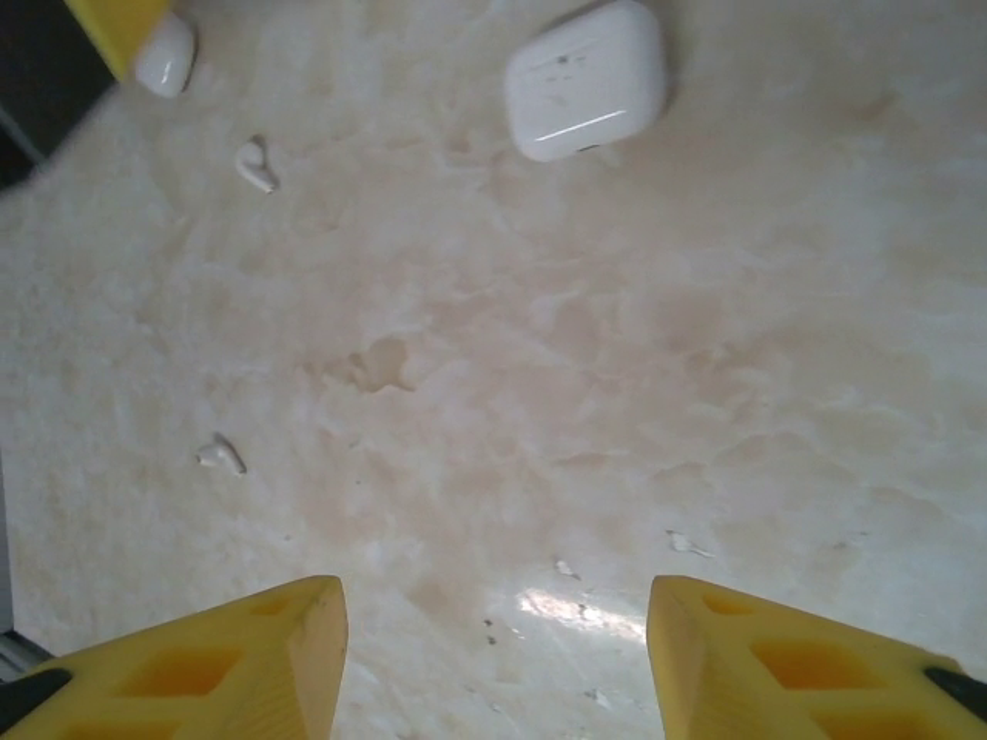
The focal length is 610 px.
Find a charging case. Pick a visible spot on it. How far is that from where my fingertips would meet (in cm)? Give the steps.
Where the fingertips would meet: at (497, 605), depth ≈ 9.3 cm
Charging case: at (583, 85), depth ≈ 20.9 cm
Forward = object depth - fingertip depth = 20.9 - 9.3 = 11.6 cm
Right of the fingertips ≈ 3.0 cm
Down from the fingertips ≈ -13.6 cm
Straight-line distance = √(forward² + right² + down²) = √(11.6² + 3.0² + (-13.6)²) = 18.1 cm
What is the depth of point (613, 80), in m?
0.203
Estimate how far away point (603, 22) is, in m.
0.203
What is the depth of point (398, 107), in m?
0.280
